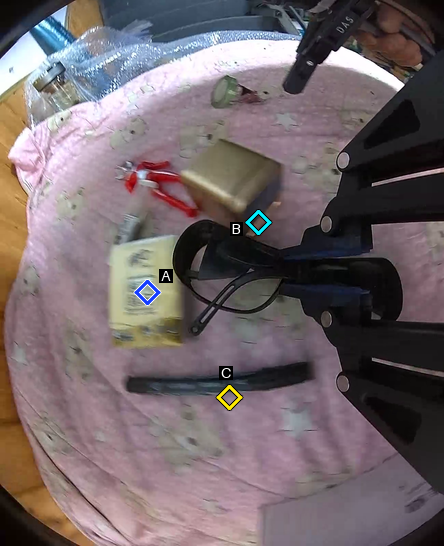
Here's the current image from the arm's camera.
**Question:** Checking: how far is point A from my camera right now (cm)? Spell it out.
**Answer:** Fourteen centimetres

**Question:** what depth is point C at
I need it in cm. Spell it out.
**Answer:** Fourteen centimetres

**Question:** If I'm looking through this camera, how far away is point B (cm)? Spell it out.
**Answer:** Fourteen centimetres

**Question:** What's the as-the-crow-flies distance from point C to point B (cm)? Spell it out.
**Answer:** Thirteen centimetres

